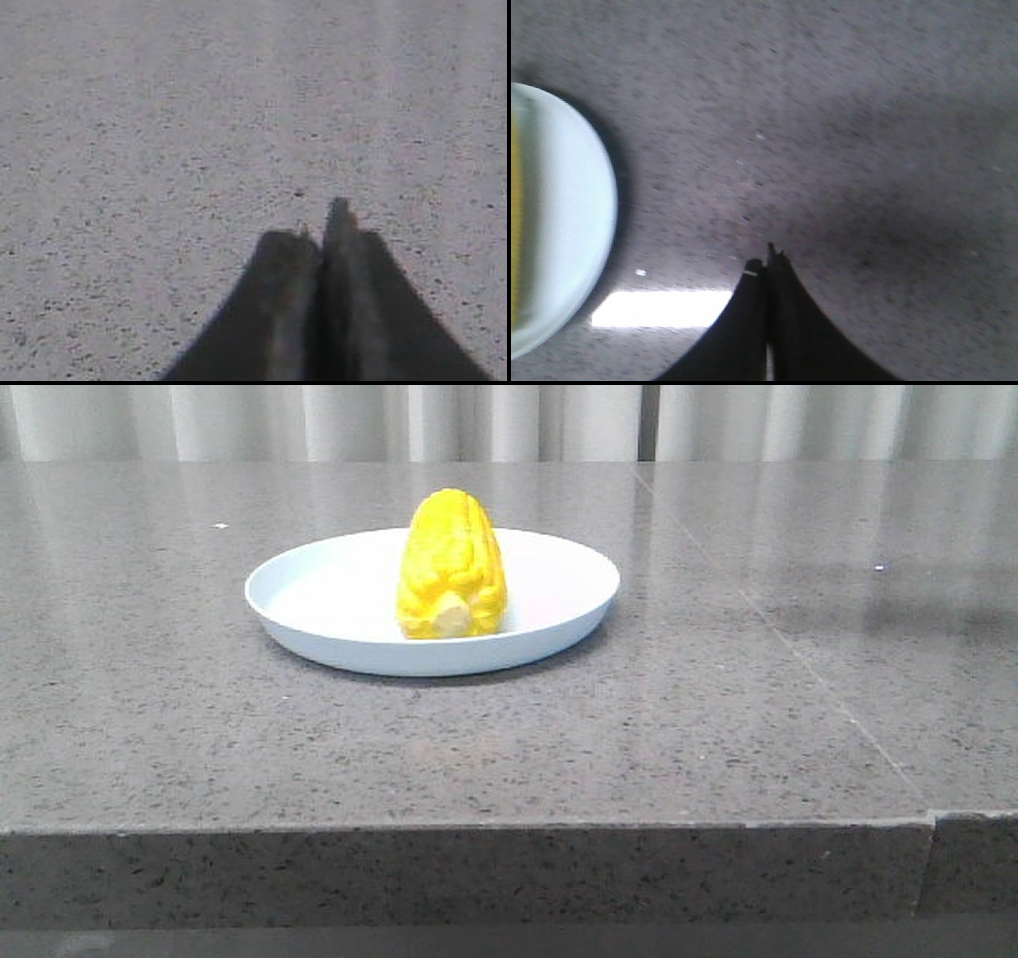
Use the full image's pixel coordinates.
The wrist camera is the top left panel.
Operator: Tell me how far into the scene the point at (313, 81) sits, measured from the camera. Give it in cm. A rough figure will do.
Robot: 59 cm or so.
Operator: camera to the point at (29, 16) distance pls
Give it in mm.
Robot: Depth: 688 mm.
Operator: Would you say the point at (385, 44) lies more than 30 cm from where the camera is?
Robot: Yes
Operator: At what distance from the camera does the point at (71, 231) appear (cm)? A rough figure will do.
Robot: The depth is 44 cm.
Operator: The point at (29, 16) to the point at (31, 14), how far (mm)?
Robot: About 5 mm, straight-line.
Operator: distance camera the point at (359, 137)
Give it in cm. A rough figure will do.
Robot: About 52 cm.
